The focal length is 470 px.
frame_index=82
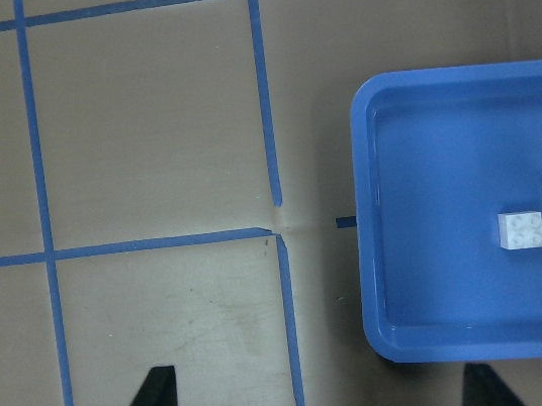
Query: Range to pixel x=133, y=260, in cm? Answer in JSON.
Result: {"estimate_cm": 48.6}
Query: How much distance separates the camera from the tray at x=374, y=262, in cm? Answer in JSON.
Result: {"estimate_cm": 42.7}
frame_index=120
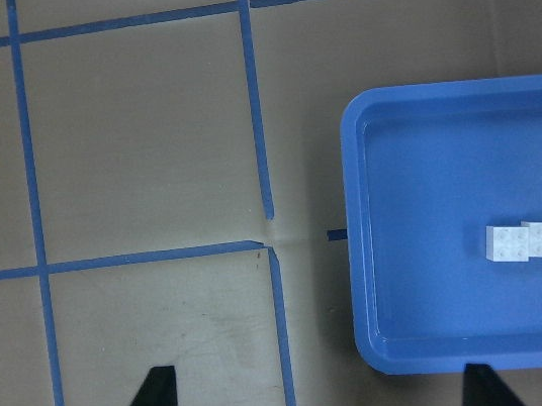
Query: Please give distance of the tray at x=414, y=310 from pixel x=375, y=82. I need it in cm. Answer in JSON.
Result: {"estimate_cm": 22.9}
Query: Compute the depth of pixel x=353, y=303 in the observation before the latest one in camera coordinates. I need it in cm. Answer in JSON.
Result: {"estimate_cm": 46.2}
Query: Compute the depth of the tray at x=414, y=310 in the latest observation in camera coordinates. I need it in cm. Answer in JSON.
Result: {"estimate_cm": 45.9}
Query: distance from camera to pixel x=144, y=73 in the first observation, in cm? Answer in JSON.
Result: {"estimate_cm": 47.7}
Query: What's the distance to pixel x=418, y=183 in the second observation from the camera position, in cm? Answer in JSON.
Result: {"estimate_cm": 45.6}
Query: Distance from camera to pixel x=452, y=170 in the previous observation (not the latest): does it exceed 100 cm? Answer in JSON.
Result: {"estimate": false}
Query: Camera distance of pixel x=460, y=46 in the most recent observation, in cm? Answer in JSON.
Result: {"estimate_cm": 45.1}
